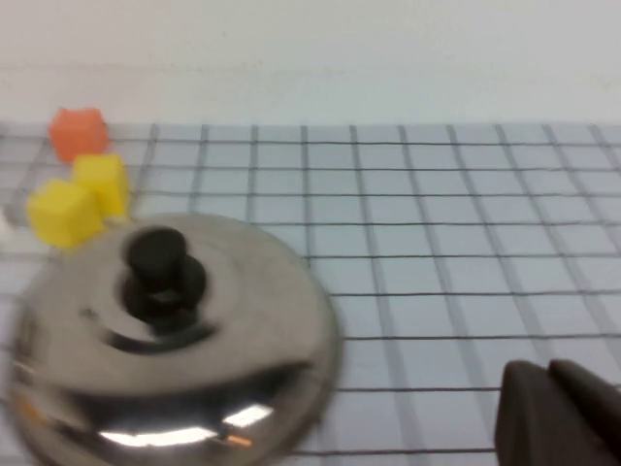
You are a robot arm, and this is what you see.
Of the two, point column 421, row 334 and point column 257, row 27, which one is farther back? -> point column 257, row 27
Estimate how far from the lens point column 90, row 417 is. Report lengths in cm. A rough figure will do. Just the number. -> 31
Where along the depth axis is point column 443, row 411, counting from the camera in cm? A rough figure will do. Just the number. -> 35
Depth to point column 410, row 174, please. Report lengths in cm. A rough figure will do. Just the number. -> 54
